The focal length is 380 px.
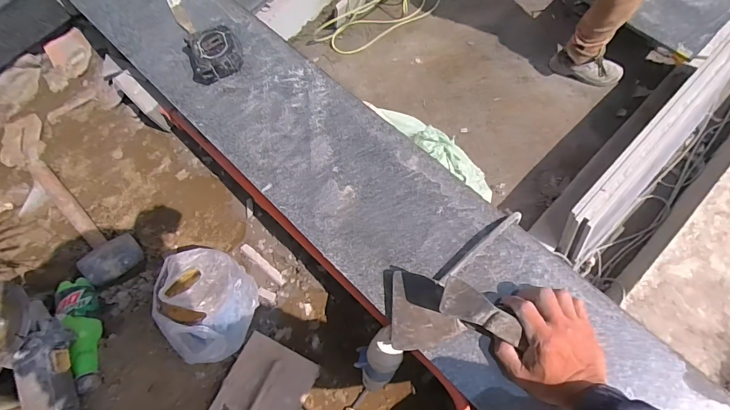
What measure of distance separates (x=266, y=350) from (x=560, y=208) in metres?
1.302

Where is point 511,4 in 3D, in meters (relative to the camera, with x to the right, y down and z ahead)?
(0.754, -1.034, 1.965)

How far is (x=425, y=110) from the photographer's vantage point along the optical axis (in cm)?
177.8

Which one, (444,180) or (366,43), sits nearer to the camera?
(444,180)

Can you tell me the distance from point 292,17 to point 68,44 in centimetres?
123.2

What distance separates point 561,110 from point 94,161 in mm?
1756

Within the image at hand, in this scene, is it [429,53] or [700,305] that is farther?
[429,53]

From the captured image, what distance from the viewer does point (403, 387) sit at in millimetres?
652

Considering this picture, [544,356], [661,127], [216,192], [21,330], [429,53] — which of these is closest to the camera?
[544,356]

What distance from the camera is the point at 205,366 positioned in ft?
2.088

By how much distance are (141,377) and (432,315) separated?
1.526ft

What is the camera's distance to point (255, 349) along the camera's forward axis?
640 mm

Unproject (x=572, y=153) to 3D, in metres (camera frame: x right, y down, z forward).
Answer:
(0.910, -0.224, 1.668)

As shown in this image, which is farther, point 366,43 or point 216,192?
point 366,43

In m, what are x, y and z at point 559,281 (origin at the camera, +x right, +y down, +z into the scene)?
(0.252, 0.099, 0.492)

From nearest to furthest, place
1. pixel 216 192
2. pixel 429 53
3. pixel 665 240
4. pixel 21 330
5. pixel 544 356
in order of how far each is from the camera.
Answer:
pixel 544 356, pixel 21 330, pixel 216 192, pixel 665 240, pixel 429 53

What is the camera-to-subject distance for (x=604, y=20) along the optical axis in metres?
1.519

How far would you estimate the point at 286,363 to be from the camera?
2.120 ft

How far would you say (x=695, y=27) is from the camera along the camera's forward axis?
1.580m

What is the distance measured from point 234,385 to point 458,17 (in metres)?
1.992

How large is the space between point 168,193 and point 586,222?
1225 millimetres

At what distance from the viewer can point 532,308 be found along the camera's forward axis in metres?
0.432

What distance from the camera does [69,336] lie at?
0.547 metres
